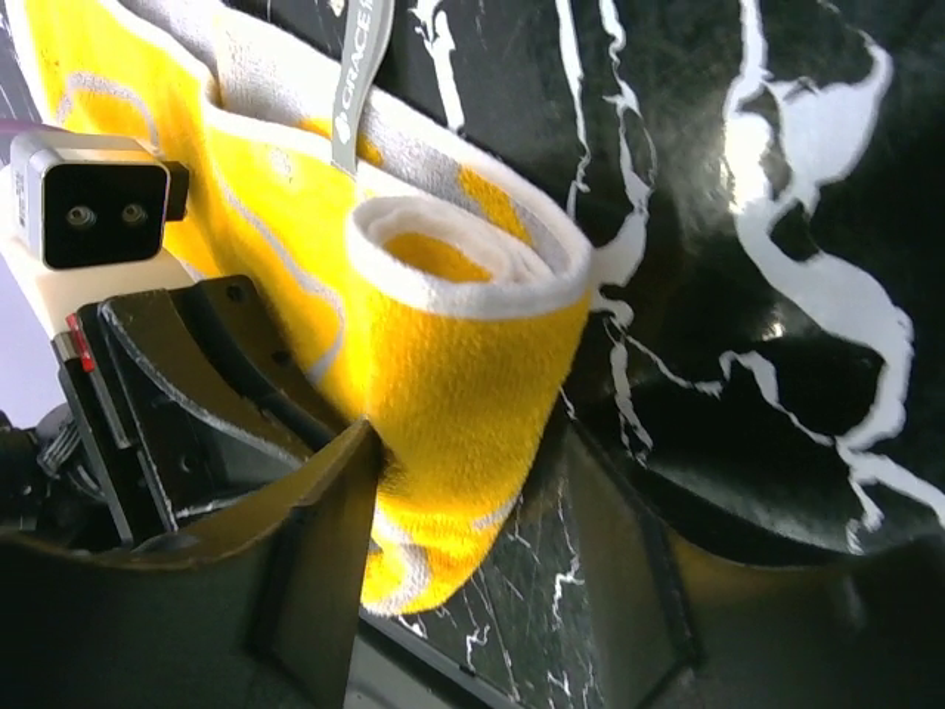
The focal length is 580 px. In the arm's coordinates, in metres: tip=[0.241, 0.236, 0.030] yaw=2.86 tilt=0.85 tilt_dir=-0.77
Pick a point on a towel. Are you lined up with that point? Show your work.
Towel: at (421, 279)
Spot straight below the gripper: (524, 404)
Error right in the picture ≈ 0.008 m, ignoring height (the point only appears left of the landing spot because of the viewpoint)
Error up in the picture ≈ 0.050 m
Picture right, in the arm's axes = (cos(yaw), sin(yaw)) = (cos(2.86), sin(2.86)) = (-0.961, 0.278)
Picture up, in the arm's axes = (-sin(yaw), cos(yaw)) = (-0.278, -0.961)
Move = error right × picture right + error up × picture up = 0.008 × (-0.961, 0.278) + 0.050 × (-0.278, -0.961) = (-0.022, -0.046) m
Goal = tip + move = (0.241, 0.236) + (-0.022, -0.046) = (0.219, 0.190) m
Length of the move = √((-0.022)² + (-0.046)²) = 0.051 m
Lined up (within 0.02 m)? 0.051 ≥ 0.02, so no
